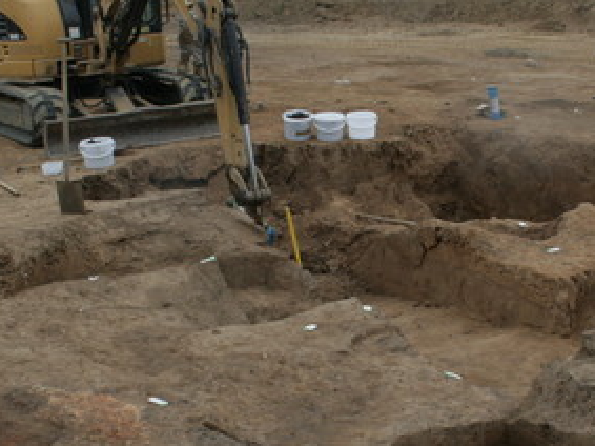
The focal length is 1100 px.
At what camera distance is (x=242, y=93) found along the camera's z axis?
27.7 ft

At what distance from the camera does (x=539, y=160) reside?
34.4 ft

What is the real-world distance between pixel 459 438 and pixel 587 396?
0.78m

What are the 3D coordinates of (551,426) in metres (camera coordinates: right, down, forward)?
(1.43, 1.14, 6.03)

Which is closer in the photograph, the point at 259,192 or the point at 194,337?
the point at 194,337

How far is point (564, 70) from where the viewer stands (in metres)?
14.8

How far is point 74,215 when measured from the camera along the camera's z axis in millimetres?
8500

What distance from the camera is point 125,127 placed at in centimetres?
1065

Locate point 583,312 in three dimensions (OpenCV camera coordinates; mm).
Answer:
(2089, 651, 7869)

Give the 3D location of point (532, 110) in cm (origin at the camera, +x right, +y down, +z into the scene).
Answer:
(256, -122, 1184)

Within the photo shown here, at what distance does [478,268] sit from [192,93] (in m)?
4.34

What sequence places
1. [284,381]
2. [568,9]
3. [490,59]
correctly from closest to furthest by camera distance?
[284,381] < [490,59] < [568,9]

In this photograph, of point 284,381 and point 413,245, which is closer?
point 284,381

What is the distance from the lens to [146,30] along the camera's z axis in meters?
11.5

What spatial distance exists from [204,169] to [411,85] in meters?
4.26

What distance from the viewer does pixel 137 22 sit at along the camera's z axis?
35.5ft

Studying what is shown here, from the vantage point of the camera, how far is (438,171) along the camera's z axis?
10983mm

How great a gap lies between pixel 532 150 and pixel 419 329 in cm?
293

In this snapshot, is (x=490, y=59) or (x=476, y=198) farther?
(x=490, y=59)

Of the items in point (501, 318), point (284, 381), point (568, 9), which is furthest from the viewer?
point (568, 9)

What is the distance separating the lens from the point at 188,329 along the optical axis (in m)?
7.17

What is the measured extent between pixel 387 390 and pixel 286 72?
30.9ft

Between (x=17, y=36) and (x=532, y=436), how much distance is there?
7.25 m
